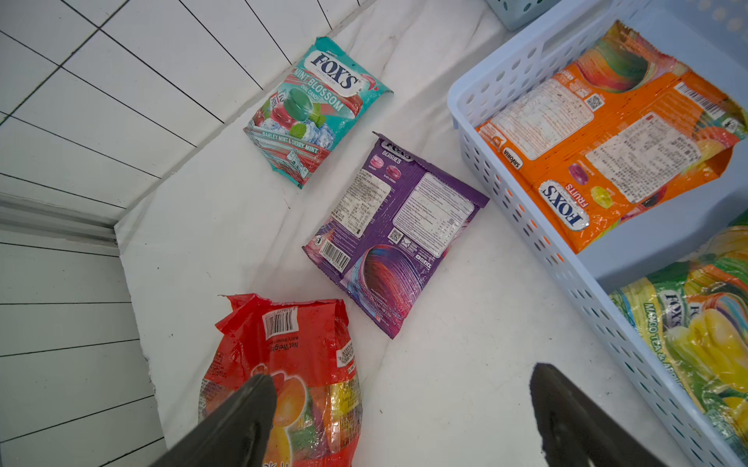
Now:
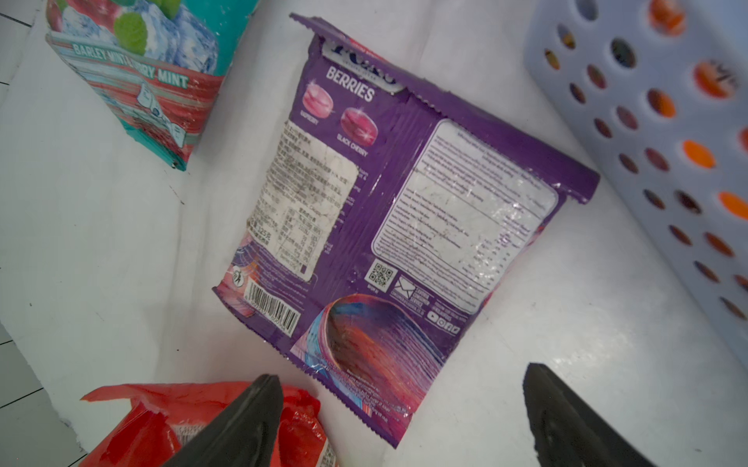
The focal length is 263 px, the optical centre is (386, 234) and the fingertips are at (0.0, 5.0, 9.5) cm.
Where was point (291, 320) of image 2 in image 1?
[344, 262]
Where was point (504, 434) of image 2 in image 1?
[454, 339]
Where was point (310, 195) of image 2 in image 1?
[368, 197]
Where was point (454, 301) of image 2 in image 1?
[428, 249]
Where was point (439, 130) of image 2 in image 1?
[425, 175]
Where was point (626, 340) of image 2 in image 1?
[510, 277]
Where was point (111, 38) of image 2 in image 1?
[285, 131]
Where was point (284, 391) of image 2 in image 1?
[335, 300]
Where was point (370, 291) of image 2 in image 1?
[389, 243]
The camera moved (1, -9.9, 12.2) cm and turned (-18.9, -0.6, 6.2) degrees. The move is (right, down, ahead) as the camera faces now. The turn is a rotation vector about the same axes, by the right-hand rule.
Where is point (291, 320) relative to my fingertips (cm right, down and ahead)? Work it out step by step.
Match in image 1: (344, 262)
Lens distortion: small
With the camera's turn undone = (344, 262) rotated by (18.9, 0.6, -6.2) degrees = (345, 179)
Parallax in y = 179 − 320 = -141 px
Pixels from centre = 179 − 234 = -55 px
Depth = (focal length × move down − pixels from centre × move ahead) ÷ parallax = (263 × (-9.9) − (-55) × 12.2) ÷ (-141) = (-2603.7 − (-671)) ÷ (-141) = -1932.7 ÷ (-141) = 13.7 cm
Right of the camera ≈ -5.0 cm
Down from the camera ≈ 4.2 cm
Offset = (right, down, depth) − fingertips = (-5.0, 4.2, 13.7) − (0.0, 5.0, 9.5) = (-5.0, -0.8, 4.2) cm
Would closing now pinch that exact spot? no
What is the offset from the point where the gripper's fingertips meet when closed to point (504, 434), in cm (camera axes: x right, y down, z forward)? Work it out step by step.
Match in image 1: (454, 339)
Lens distortion: small
With the camera's turn undone = (454, 339) rotated by (18.9, 0.6, -6.2) degrees = (458, 240)
Parallax in y = 240 − 434 = -194 px
Pixels from centre = 240 − 234 = 6 px
Depth = (focal length × move down − pixels from centre × move ahead) ÷ parallax = (263 × (-9.9) − 6 × 12.2) ÷ (-194) = (-2603.7 − 73.2) ÷ (-194) = -2676.9 ÷ (-194) = 13.8 cm
Right of the camera ≈ 6.1 cm
Down from the camera ≈ 9.9 cm
Offset = (right, down, depth) − fingertips = (6.1, 9.9, 13.8) − (0.0, 5.0, 9.5) = (6.1, 4.9, 4.3) cm
Would closing now pinch that exact spot? no
